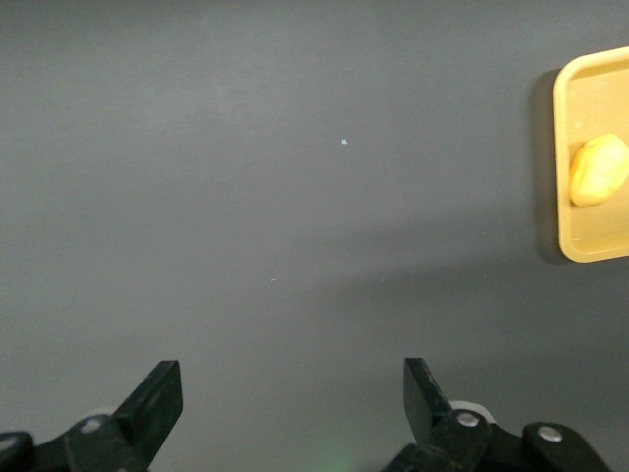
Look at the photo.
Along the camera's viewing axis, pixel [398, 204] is 20.6 inches out.
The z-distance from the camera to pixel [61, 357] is 23.2 inches.
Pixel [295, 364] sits 23.0 inches from the camera.
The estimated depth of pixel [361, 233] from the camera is 21.0 inches.
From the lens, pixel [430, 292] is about 21.7 inches away.
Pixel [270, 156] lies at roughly 20.2 inches from the camera.
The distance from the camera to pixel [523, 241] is 20.9 inches.
